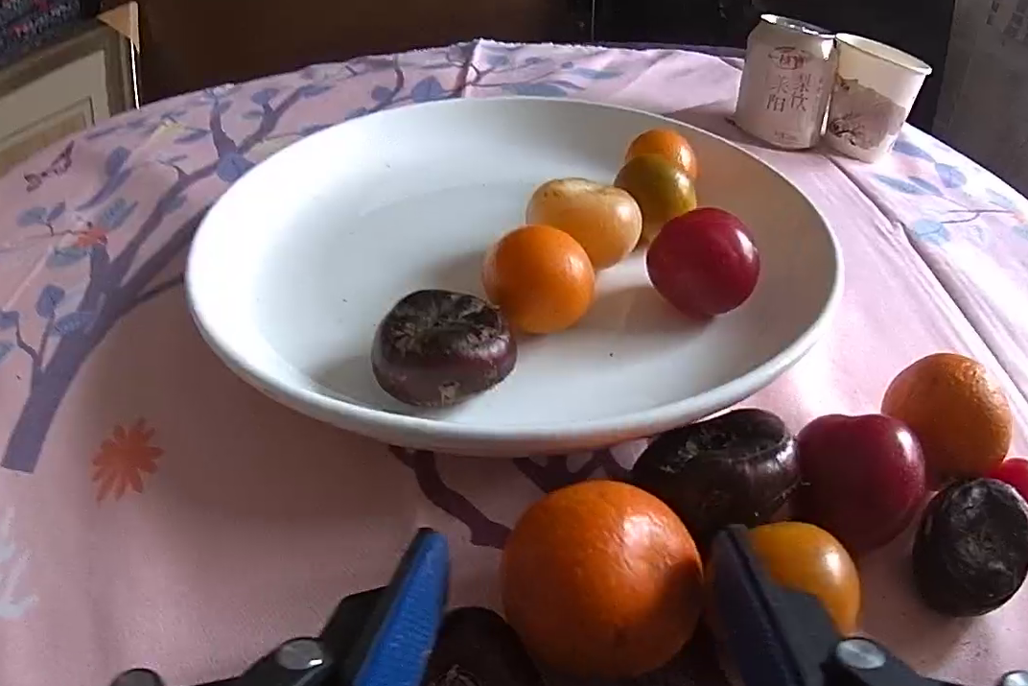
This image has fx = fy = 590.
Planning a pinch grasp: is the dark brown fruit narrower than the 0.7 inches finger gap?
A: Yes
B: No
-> B
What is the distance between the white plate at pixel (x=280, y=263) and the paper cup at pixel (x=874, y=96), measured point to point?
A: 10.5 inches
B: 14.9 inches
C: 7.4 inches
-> B
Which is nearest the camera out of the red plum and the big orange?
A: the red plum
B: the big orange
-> B
